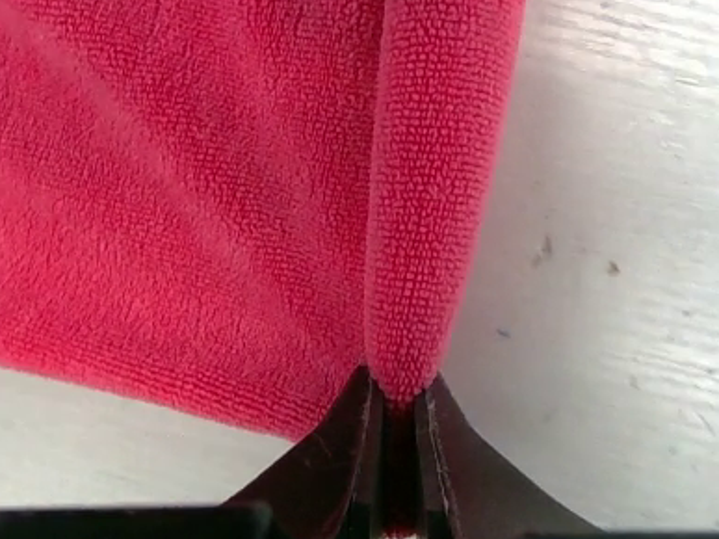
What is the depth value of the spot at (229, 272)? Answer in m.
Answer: I'd estimate 0.163 m.
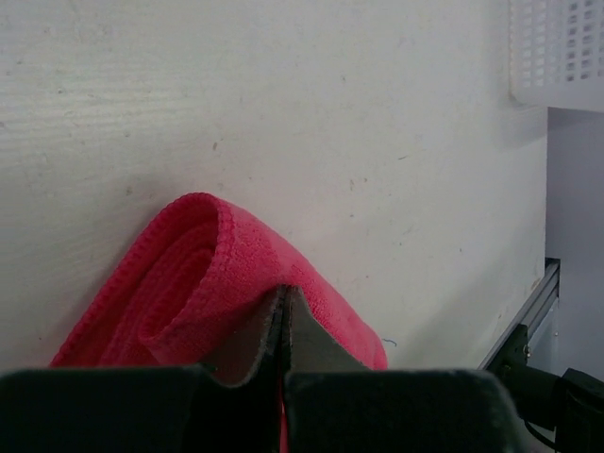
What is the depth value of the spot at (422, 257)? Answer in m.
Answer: I'd estimate 0.314 m.
